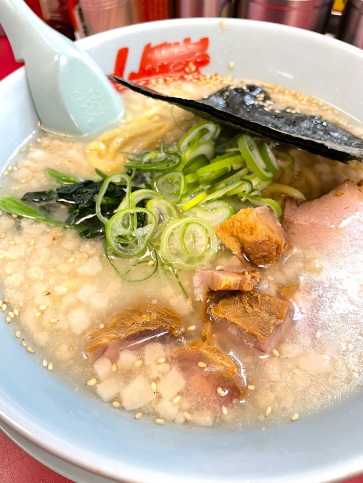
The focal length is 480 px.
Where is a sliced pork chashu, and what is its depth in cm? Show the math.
Pixel: (132, 330)
Edge pixels: (87, 346), (178, 316)
Apparent size = √((178 − 87)² + (346 − 316)²) = 96 px
True size ≈ 3.2 cm
Depth = focal length × true size / apparent size = 480 × 3.2 / 96 = 16.0 cm
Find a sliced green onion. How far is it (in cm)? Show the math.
Pixel: (188, 243)
Edge pixels: (160, 247), (217, 239)
Apparent size = √((217 − 160)² + (247 − 239)²) = 58 px
True size ≈ 2.2 cm
Depth = focal length × true size / apparent size = 480 × 2.2 / 58 = 18.2 cm
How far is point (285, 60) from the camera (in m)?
0.252
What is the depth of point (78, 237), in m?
0.189
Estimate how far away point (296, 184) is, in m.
0.207
